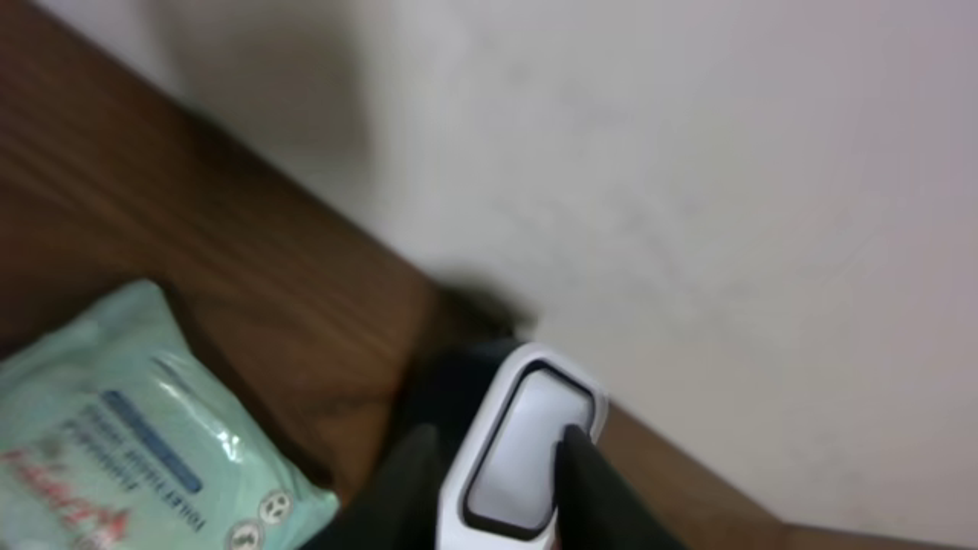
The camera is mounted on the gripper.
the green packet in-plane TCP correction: Left: 12.3 cm and down: 6.6 cm.
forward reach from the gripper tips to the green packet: 5.5 cm.
